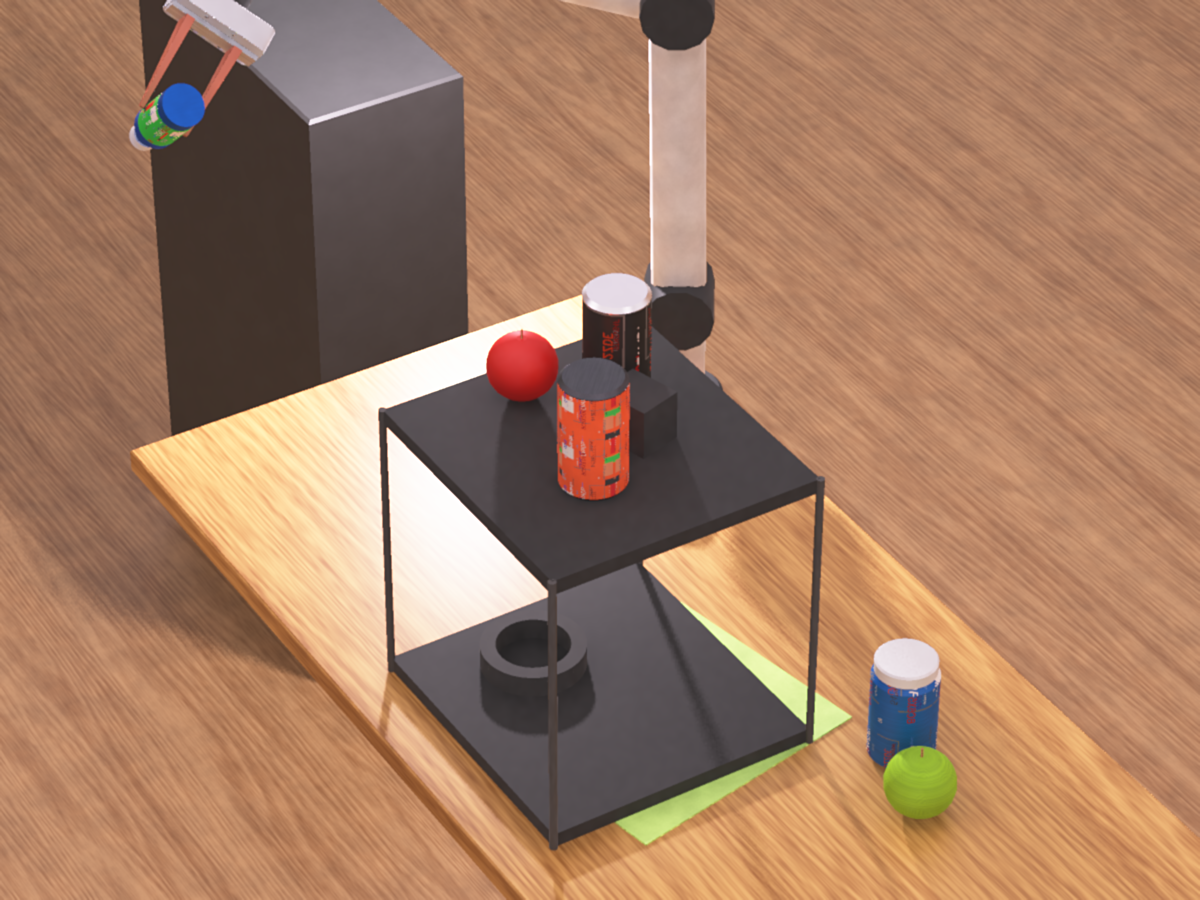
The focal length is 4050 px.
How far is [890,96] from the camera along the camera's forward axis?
6.658 metres

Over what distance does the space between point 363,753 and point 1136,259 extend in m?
1.635

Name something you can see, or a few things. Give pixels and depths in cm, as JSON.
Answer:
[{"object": "jar", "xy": [903, 699], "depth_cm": 388.6}]

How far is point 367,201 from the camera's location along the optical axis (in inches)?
197.67

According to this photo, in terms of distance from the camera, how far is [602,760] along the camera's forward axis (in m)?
3.932

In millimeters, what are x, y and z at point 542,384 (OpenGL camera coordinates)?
(-55, 62, -3856)

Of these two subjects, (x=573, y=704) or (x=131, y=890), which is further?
(x=131, y=890)

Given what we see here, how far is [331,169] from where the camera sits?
4963 millimetres

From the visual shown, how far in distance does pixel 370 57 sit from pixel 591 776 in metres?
1.401

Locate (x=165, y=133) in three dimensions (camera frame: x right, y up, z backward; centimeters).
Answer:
(-44.9, 32.7, -418.7)

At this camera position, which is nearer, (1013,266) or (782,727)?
(782,727)

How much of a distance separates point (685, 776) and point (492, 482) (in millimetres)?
363

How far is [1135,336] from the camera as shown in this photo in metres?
6.107

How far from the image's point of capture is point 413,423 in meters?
3.857

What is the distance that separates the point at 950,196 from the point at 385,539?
261.5 centimetres

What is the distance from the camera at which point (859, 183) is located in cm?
644.6

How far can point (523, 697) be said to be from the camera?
400.8 cm

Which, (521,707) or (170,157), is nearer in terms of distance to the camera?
(521,707)
